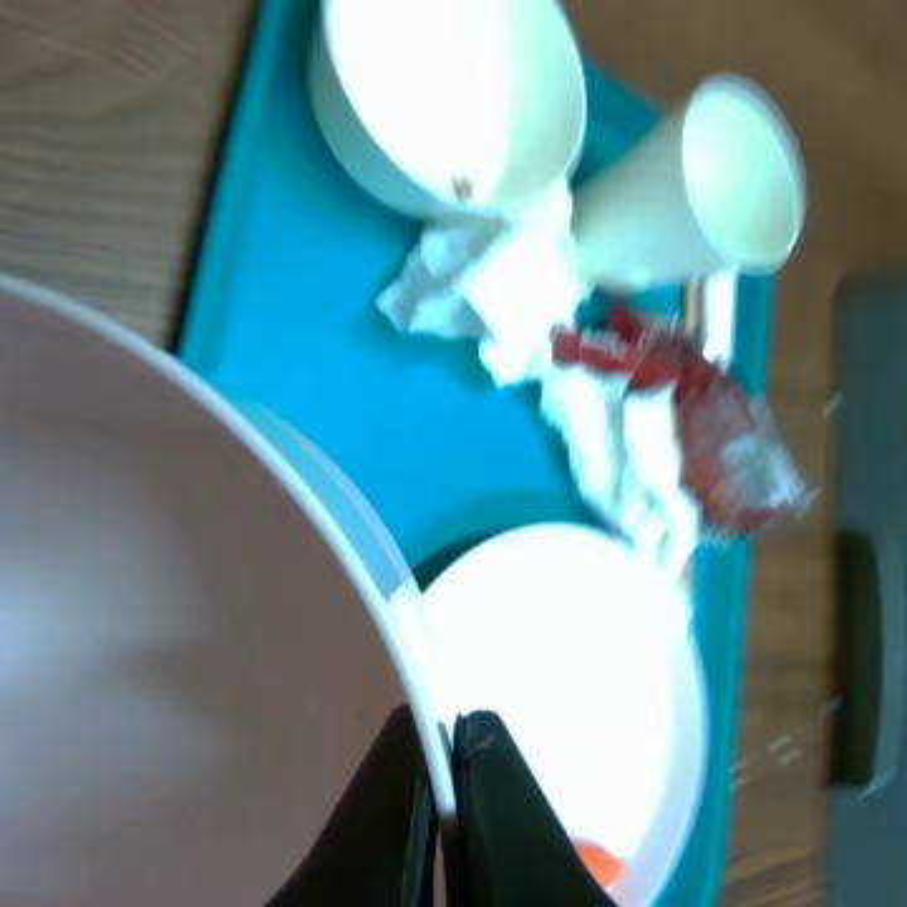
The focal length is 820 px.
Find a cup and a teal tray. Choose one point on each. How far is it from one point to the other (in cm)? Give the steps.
Cup: at (691, 205), depth ≈ 32.4 cm
Teal tray: at (439, 442), depth ≈ 34.9 cm
Difference across the image ≈ 13.7 cm
Depth difference = 34.9 - 32.4 = 2.5 cm
Straight-line distance = √(difference across the image² + depth difference²) = √(13.7² + 2.5²) = 13.9 cm
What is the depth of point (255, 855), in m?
0.12
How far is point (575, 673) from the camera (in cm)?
37.7
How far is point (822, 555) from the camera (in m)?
0.50
